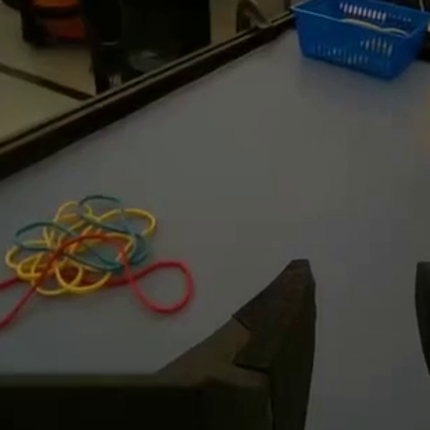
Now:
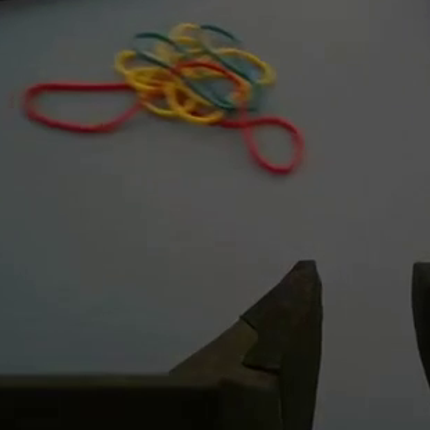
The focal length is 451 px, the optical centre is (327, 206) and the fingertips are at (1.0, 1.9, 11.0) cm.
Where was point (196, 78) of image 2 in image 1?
[81, 251]
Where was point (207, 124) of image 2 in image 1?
[97, 289]
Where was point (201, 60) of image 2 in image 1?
[84, 233]
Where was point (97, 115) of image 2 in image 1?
out of view
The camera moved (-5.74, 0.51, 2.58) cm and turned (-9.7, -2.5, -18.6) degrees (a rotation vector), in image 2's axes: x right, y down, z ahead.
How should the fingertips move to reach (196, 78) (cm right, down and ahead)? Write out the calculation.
Match in image 1: (81, 251)
Lens distortion: small
Corrected for the turn = (81, 251) rotated by (9.7, 2.5, 18.6) degrees = (114, 99)
Disparity in x = 114 − 196 = -82 px
Pixels from centre = 114 − 327 = -213 px
Depth = (focal length × move right − pixels from centre × move ahead) ÷ disparity = (451 × (-5.74) − (-213) × 2.58) ÷ (-82) = (-2588.74 − (-549.54)) ÷ (-82) = -2039.2 ÷ (-82) = 24.9 cm
Right of the camera = (x − centre x) × depth ÷ focal length = (196 − 327) × 24.9 ÷ 451 = -7.2 cm
Down from the camera = (y − centre y) × depth ÷ focal length = (78 − 206) × 24.9 ÷ 451 = -7.1 cm
Offset = (right, down, depth) − fingertips = (-7.2, -7.1, 24.9) − (1.0, 1.9, 11.0) = (-8.2, -9.0, 13.9) cm
Between the fingers? no
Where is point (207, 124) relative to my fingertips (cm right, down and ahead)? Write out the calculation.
Match in image 1: (97, 289)
Lens distortion: small
Corrected for the turn = (97, 289) rotated by (9.7, 2.5, 18.6) degrees = (120, 140)
Disparity in x = 120 − 207 = -87 px
Pixels from centre = 120 − 327 = -207 px
Depth = (focal length × move right − pixels from centre × move ahead) ÷ disparity = (451 × (-5.74) − (-207) × 2.58) ÷ (-87) = (-2588.74 − (-534.06)) ÷ (-87) = -2054.68 ÷ (-87) = 23.6 cm
Right of the camera = (x − centre x) × depth ÷ focal length = (207 − 327) × 23.6 ÷ 451 = -6.3 cm
Down from the camera = (y − centre y) × depth ÷ focal length = (124 − 206) × 23.6 ÷ 451 = -4.3 cm
Offset = (right, down, depth) − fingertips = (-6.3, -4.3, 23.6) − (1.0, 1.9, 11.0) = (-7.3, -6.2, 12.6) cm
Between the fingers? no
